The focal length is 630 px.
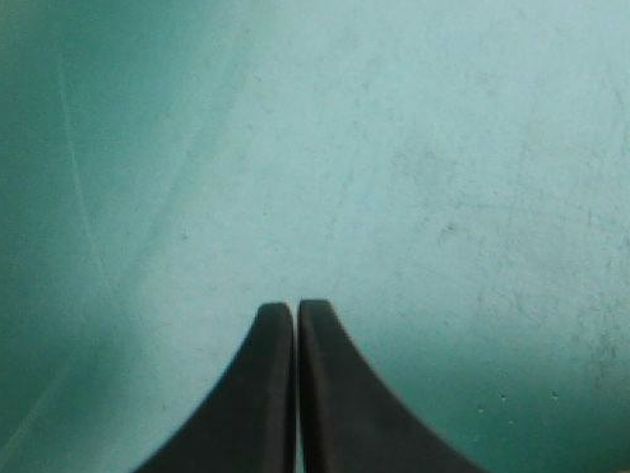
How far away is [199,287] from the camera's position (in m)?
0.26

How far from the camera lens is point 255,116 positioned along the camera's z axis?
278 millimetres

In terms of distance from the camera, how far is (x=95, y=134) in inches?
9.74

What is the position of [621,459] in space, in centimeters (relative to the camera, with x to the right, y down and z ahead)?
(15.1, 11.0, 33.3)

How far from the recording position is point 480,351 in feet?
1.01

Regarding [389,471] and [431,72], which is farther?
[431,72]

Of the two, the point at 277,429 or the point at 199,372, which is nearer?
the point at 277,429

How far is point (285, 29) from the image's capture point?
0.954ft

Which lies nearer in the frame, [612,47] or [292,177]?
[292,177]

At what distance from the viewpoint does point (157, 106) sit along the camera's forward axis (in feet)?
0.85

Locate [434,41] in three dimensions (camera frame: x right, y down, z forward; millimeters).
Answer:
(63, -103, 327)

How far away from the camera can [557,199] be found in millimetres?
345

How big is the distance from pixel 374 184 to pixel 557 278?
113 mm

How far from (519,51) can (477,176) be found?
0.08 m

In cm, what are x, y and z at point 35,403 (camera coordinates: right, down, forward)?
(-9.9, 5.9, 22.6)

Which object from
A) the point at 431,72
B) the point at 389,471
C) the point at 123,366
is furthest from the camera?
the point at 431,72

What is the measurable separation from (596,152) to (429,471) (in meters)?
0.34

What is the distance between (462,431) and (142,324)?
152 millimetres

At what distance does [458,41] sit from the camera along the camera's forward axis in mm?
335

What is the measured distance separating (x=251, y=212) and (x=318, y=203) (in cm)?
3.2

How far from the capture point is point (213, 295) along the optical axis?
25.8 centimetres

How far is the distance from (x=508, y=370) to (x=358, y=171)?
119 mm

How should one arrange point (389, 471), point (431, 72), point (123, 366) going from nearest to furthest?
point (389, 471)
point (123, 366)
point (431, 72)
